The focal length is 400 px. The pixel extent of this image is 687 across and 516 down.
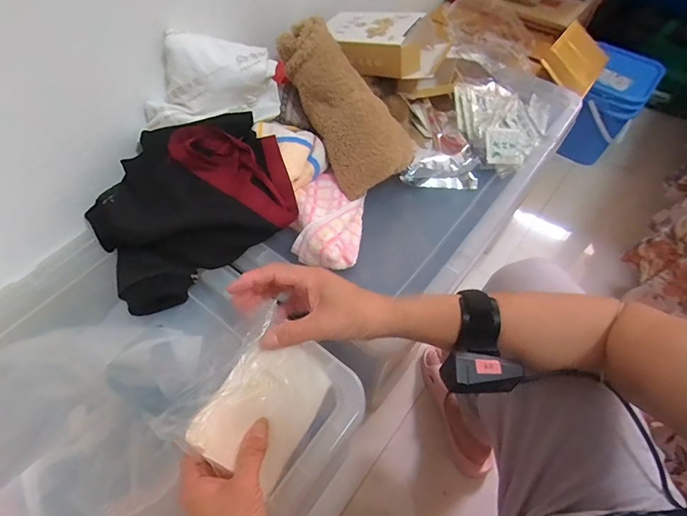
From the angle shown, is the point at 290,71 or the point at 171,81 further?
the point at 290,71

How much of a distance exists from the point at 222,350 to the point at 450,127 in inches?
19.81

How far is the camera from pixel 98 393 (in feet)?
1.642

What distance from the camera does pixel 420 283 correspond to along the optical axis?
873mm

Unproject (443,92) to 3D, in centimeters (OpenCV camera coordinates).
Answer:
(17.8, -29.5, 70.6)

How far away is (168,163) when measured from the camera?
1.723 ft

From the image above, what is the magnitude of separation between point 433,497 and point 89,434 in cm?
60.4

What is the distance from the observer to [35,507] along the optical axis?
41.8cm

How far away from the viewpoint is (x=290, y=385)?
0.381 metres

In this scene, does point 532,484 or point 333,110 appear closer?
point 532,484

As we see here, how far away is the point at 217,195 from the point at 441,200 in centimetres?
36.9

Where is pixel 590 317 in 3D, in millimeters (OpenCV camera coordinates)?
(225, 55, 360)

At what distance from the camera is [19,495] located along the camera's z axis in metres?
0.424

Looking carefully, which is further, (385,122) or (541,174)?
(541,174)

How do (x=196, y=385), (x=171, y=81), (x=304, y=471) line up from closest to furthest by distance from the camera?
(x=304, y=471), (x=196, y=385), (x=171, y=81)

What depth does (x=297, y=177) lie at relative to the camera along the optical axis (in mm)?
559

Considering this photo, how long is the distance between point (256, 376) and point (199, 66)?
42.7 cm

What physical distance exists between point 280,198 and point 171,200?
148 millimetres

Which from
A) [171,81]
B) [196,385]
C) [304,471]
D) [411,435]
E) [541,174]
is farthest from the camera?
[541,174]

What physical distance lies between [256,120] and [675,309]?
2.561 ft

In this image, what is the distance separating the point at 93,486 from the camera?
429mm

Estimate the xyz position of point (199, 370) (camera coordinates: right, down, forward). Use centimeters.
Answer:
(-17.8, 13.9, 48.8)

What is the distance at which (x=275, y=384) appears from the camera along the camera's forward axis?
37.2 centimetres
